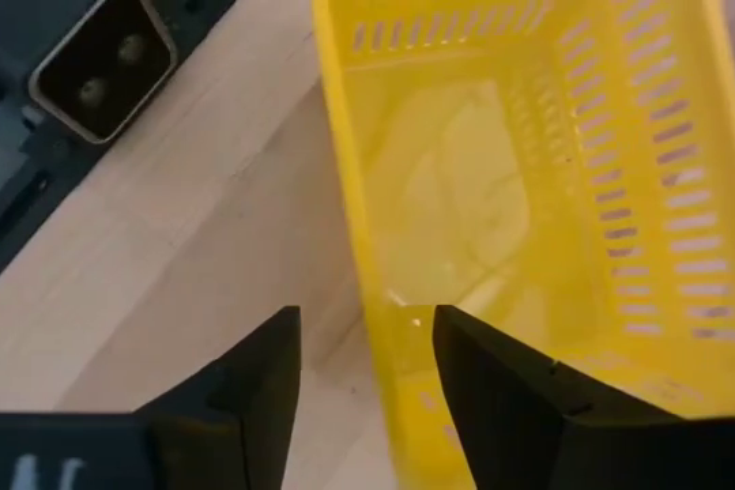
<question>How far across, left or right, is the yellow basket at <541, 204> from the jaws? Measure in cm. No need to be exact.</question>
<answer>right 7</answer>
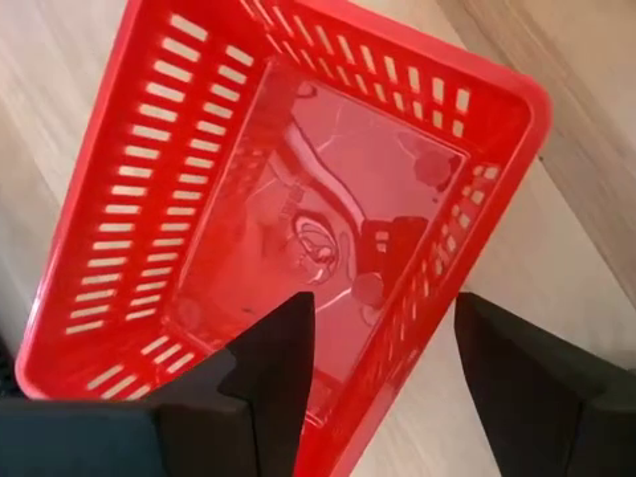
<question>How far across, left or right, is the loose red basket at <314, 199> from the jaws? Measure in cm. No need to be exact.</question>
<answer>left 2</answer>
